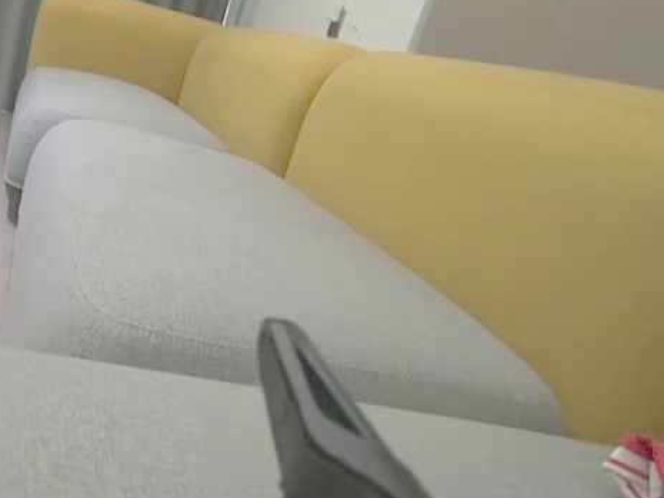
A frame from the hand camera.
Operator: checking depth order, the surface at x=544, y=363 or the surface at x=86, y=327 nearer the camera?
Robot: The surface at x=86, y=327.
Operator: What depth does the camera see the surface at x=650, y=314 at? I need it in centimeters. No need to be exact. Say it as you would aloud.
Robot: Eighty-four centimetres.
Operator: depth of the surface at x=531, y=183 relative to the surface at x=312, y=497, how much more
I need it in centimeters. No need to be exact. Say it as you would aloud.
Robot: Ninety-six centimetres.
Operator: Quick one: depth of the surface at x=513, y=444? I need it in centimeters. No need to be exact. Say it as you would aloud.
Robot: Fifty-five centimetres.
